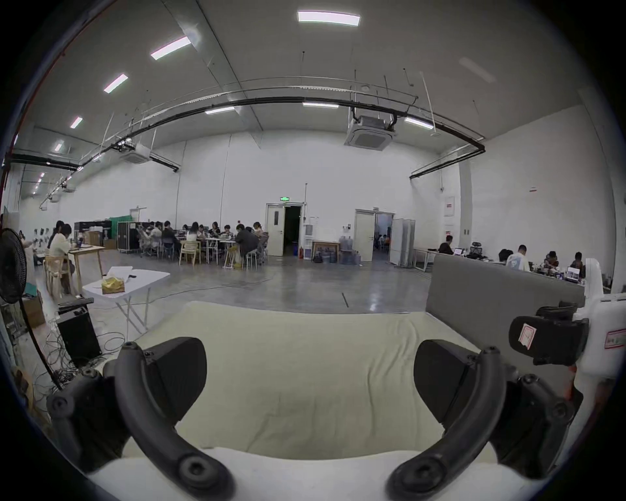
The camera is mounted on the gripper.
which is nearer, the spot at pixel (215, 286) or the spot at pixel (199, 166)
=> The spot at pixel (215, 286), it seems.
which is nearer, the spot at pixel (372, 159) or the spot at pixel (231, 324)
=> The spot at pixel (231, 324), it seems.
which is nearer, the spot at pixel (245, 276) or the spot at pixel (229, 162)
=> The spot at pixel (245, 276), it seems.
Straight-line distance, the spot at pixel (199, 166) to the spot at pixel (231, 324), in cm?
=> Best guess: 840 centimetres.
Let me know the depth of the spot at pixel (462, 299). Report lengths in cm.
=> Approximately 95 centimetres.
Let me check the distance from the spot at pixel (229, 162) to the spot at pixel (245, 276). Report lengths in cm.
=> ~545 centimetres
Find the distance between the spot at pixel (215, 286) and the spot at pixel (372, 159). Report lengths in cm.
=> ~743 centimetres
